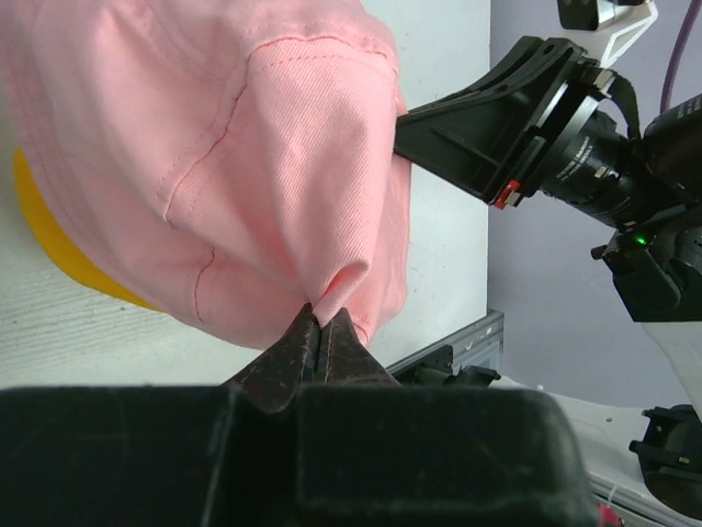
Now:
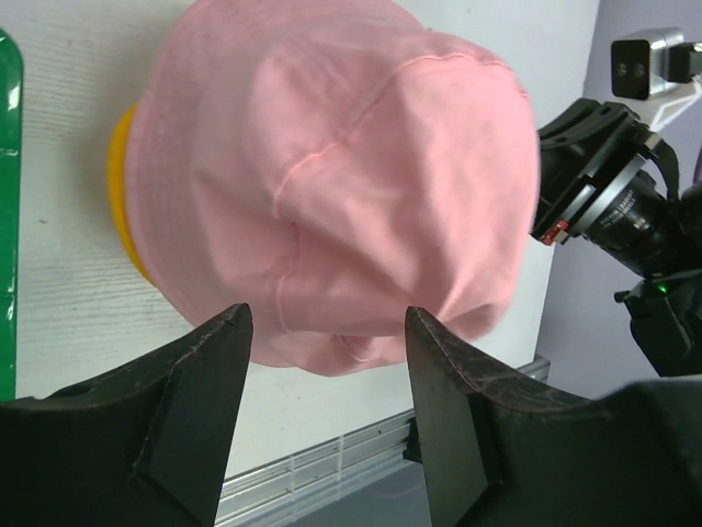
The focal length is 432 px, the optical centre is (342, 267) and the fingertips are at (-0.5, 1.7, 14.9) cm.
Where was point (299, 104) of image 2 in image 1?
[156, 97]
